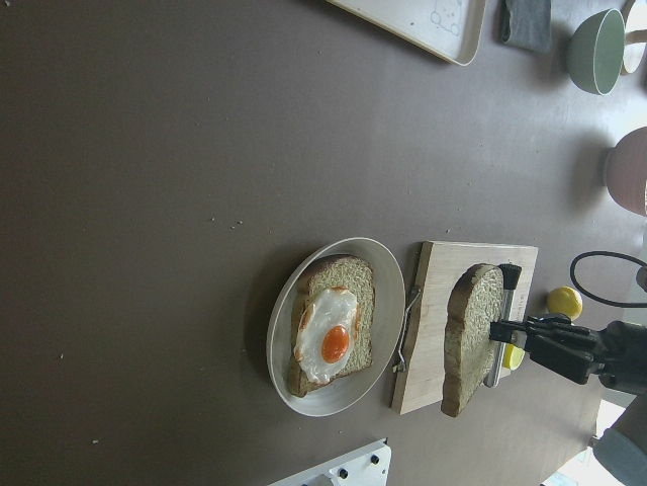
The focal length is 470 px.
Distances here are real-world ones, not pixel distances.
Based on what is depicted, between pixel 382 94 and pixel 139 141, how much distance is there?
0.882 ft

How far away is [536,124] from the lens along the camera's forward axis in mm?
758

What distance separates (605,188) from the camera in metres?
1.042

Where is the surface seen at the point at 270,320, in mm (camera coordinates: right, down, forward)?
(-51, 71, 446)

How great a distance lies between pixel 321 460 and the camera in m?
0.566

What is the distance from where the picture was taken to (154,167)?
1.163 ft

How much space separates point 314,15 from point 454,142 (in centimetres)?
27.0

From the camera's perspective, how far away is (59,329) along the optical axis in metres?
0.333

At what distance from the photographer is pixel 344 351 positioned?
1.629 feet

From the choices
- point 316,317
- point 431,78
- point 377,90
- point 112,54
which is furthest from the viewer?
point 431,78

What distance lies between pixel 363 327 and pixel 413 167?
20.0 centimetres

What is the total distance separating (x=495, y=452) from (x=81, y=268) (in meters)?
0.888

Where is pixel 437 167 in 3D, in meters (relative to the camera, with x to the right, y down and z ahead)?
(0.144, -0.099, 0.599)

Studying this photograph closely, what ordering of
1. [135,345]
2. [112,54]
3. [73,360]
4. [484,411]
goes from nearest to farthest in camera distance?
[112,54] < [73,360] < [135,345] < [484,411]

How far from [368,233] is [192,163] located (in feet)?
0.752

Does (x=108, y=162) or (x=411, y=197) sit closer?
(x=108, y=162)

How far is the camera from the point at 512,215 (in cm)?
76.7

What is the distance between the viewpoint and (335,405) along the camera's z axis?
1.716 ft

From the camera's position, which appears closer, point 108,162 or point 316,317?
point 108,162

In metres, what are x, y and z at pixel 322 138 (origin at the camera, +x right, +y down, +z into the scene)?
(-0.001, -0.105, 0.461)

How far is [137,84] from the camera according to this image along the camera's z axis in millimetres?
334
